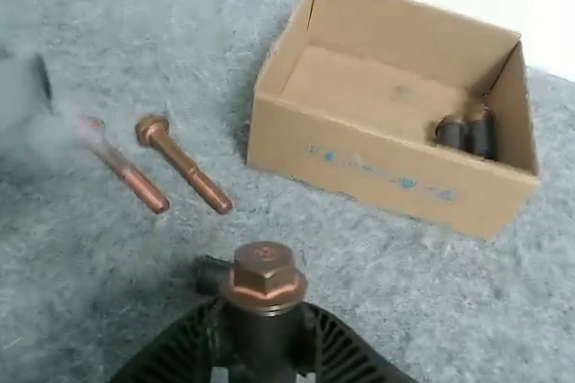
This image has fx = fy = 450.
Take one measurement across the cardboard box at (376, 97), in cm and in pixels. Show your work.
True span ≈ 15.5 cm
Endpoints: (264, 63), (534, 146)
Span in the image = √((534 − 264)² + (146 − 63)²) = 282 px
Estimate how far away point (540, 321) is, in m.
0.24
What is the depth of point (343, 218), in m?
0.26
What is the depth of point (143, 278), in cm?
21.4
